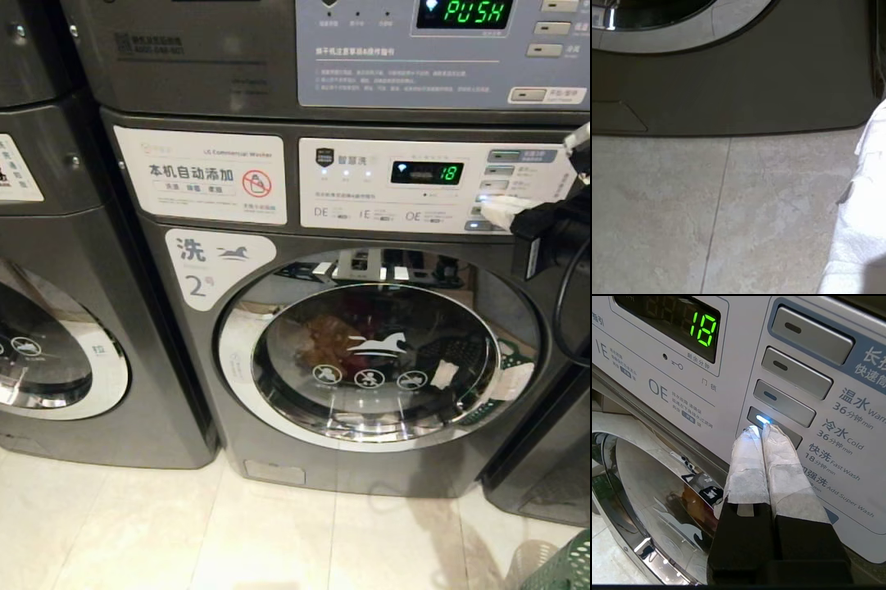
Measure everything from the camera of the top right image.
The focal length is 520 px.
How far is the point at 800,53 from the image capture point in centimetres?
85.8

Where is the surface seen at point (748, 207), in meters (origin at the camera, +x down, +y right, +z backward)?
(0.121, 0.023, -1.061)

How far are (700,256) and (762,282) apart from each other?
13.5cm

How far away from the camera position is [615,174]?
46.52 inches

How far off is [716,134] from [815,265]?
35.8 cm

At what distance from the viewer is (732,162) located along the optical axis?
111.8cm

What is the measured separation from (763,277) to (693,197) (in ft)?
0.754

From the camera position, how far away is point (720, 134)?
114.1 centimetres

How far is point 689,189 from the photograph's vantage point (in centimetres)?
111.5

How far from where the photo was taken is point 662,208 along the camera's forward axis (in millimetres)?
1112

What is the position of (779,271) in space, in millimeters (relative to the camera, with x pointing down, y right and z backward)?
(234, 76, -982)

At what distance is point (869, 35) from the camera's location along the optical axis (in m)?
0.841

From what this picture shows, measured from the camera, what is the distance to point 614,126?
1162mm

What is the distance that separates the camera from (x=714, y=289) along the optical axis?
100.2 centimetres

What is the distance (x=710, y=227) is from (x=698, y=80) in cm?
29.5

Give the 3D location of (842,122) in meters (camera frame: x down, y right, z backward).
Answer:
(-0.050, 0.211, -1.045)
